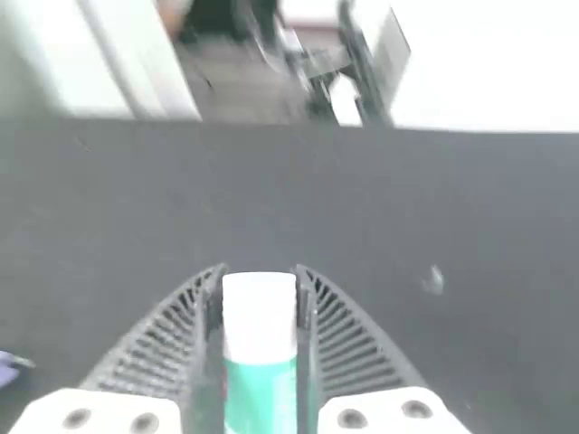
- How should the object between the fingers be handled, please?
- Keep a gentle, steady grip on both sides so that it doesn't slip or get squeezed too hard.
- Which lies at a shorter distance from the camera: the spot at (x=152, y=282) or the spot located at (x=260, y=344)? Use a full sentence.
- Between the spot located at (x=260, y=344) and the spot at (x=152, y=282), the nearer to the camera turns out to be the spot located at (x=260, y=344).
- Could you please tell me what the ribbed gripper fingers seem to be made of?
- They seem to be made of a flexible grey plastic or rubber.
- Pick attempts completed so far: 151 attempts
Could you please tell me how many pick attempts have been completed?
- 151 attempts
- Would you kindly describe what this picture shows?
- A gripper with two ribbed grey fingers holds a white and teal object above a dark surface, with a blurry, cluttered background beyond it.
